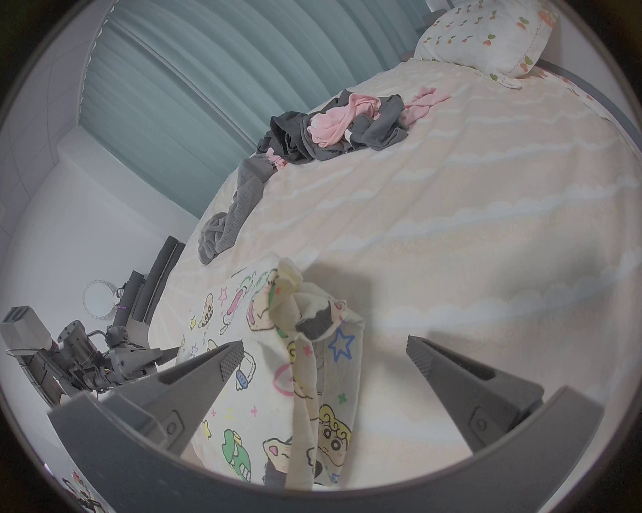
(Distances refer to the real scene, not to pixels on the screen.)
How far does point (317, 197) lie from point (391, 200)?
5.03 inches

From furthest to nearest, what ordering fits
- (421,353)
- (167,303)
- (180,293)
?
1. (167,303)
2. (180,293)
3. (421,353)

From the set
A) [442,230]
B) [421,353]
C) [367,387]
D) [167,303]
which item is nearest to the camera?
[421,353]

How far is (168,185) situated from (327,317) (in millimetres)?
2679

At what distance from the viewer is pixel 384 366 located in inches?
4.11

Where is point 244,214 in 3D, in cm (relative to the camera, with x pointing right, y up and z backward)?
(-18.2, 10.2, -38.8)

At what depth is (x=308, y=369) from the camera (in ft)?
0.313

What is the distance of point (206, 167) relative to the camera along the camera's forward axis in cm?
148.5

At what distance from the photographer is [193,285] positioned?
44.7 centimetres

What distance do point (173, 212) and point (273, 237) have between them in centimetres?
263.1

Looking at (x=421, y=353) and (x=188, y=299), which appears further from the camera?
(x=188, y=299)

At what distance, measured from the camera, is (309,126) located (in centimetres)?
29.1

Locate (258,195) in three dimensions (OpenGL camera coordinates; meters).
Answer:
(-0.164, 0.164, -0.430)

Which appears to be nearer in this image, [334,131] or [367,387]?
[367,387]

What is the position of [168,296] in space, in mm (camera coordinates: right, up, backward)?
(-753, -193, -672)

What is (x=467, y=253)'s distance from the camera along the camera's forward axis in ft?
0.344

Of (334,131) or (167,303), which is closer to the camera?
(334,131)

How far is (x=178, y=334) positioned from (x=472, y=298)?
0.587 m

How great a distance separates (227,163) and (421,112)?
1.783m

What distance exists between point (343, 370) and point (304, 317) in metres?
0.057

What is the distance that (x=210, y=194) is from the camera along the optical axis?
5.962 feet

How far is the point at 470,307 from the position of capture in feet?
0.295

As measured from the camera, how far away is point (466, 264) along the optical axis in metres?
0.103
